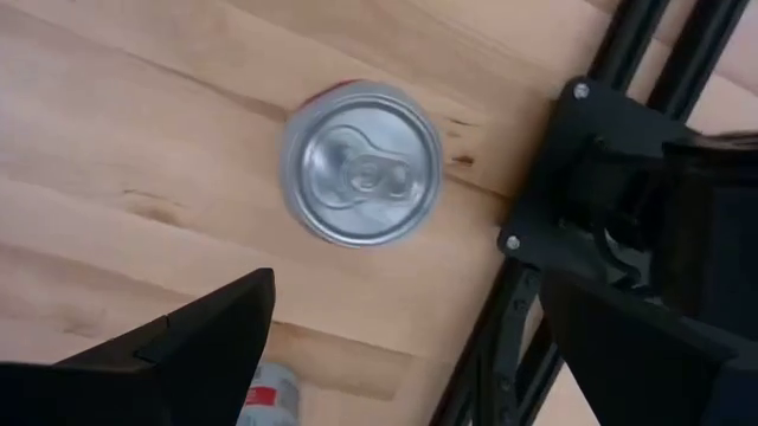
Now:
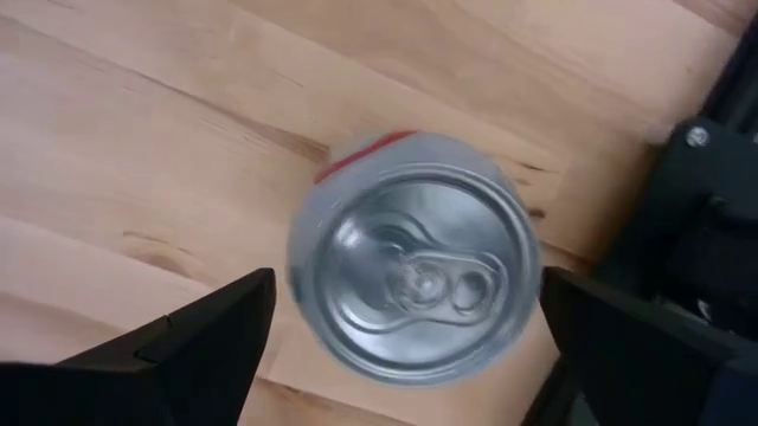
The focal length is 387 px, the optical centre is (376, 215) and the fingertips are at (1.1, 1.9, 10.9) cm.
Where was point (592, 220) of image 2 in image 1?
[511, 164]
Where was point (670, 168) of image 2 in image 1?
[564, 116]
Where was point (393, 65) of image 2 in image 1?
[346, 43]
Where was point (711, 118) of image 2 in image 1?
[591, 77]
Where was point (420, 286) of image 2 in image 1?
[365, 176]
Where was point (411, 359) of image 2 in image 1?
[363, 228]
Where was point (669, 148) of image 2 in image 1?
[562, 101]
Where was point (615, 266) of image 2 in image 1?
[527, 197]
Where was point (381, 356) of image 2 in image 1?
[342, 228]
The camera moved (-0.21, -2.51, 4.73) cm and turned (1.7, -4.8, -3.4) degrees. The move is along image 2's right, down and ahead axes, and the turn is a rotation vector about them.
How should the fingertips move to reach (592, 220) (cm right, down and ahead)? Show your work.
In image 1: (511, 164)
Lens distortion: small
Corrected for the turn = (511, 164) rotated by (-1.7, 4.8, 3.4) degrees = (551, 183)
Disparity in x = 551 - 592 = -41 px
Pixels from centre = 551 - 376 = 175 px
Depth = (focal length · move right - pixels from centre · move ahead) / disparity = (387 · (-0.21) - 175 · 4.73) / (-41) = (-81.27 - 827.75) / (-41) = -909.02 / (-41) = 22.2 cm
Right of the camera ≈ 12.6 cm
Down from the camera ≈ 0.3 cm
Offset = (right, down, depth) - fingertips = (12.6, 0.3, 22.2) - (1.1, 1.9, 10.9) = (11.5, -1.6, 11.3) cm
Between the fingers? no
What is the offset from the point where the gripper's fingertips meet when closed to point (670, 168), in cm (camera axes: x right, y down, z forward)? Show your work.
In image 1: (564, 116)
Lens distortion: small
Corrected for the turn = (564, 116) rotated by (-1.7, 4.8, 3.4) degrees = (610, 137)
Disparity in x = 610 - 670 = -60 px
Pixels from centre = 610 - 376 = 234 px
Depth = (focal length · move right - pixels from centre · move ahead) / disparity = (387 · (-0.21) - 234 · 4.73) / (-60) = (-81.27 - 1106.82) / (-60) = -1188.09 / (-60) = 19.8 cm
Right of the camera ≈ 15.3 cm
Down from the camera ≈ -2.5 cm
Offset = (right, down, depth) - fingertips = (15.3, -2.5, 19.8) - (1.1, 1.9, 10.9) = (14.2, -4.4, 8.9) cm
Between the fingers? no
